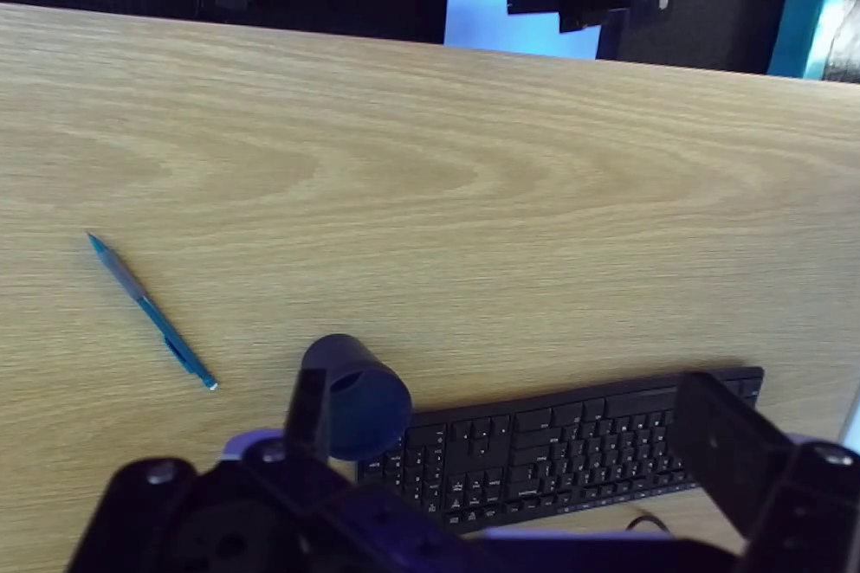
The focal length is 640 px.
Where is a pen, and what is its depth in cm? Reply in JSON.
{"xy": [177, 344], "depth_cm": 46.2}
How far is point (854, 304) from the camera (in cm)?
66.0
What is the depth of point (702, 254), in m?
0.577
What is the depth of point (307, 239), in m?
0.467
